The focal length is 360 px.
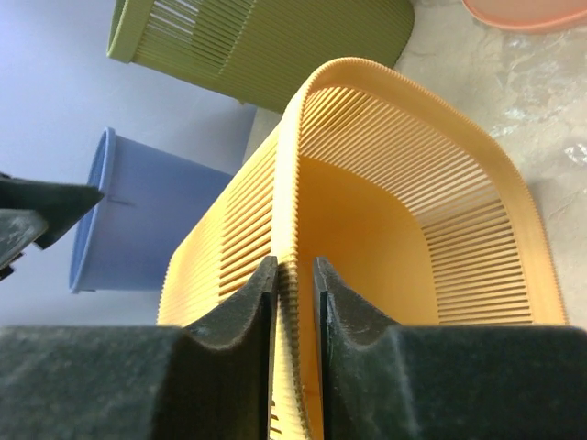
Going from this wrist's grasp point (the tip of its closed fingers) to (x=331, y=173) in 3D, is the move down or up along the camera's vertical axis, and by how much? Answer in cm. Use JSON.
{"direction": "up", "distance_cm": 5.2}

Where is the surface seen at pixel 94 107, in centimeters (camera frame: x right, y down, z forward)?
(-37.9, -21.6, 65.7)

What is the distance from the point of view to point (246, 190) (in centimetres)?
20.7

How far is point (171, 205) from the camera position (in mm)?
489

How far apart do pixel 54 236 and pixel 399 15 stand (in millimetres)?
436

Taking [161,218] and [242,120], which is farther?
[242,120]

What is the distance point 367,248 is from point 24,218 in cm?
22.6

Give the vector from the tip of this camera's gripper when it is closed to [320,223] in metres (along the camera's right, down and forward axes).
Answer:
(0.016, -0.017, 0.102)

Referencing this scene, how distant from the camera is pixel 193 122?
75.5cm

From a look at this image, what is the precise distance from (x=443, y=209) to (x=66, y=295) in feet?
2.377

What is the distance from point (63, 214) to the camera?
0.300m

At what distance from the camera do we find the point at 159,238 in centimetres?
48.0

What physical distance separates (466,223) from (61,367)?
276 millimetres

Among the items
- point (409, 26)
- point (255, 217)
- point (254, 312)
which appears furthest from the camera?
point (409, 26)

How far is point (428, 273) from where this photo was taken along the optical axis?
0.277m

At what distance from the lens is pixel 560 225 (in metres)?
0.276

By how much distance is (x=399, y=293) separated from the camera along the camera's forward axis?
0.880 feet

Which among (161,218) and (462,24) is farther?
(161,218)

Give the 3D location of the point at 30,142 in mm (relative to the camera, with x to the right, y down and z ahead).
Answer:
(-467, -143, 618)

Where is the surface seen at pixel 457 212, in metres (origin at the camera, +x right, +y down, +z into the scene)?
(0.118, -0.010, 0.268)

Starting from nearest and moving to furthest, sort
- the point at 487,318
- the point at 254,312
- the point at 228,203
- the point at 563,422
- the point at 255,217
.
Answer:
the point at 563,422 < the point at 254,312 < the point at 255,217 < the point at 228,203 < the point at 487,318

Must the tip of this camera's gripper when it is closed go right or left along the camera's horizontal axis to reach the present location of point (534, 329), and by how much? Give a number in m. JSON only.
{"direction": "right", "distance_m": 0.024}

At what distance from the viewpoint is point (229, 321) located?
3.22 inches

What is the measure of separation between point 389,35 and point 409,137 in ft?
0.855

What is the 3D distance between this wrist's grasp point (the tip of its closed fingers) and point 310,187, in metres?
0.102

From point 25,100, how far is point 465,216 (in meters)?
0.709

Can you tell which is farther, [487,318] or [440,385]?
[487,318]
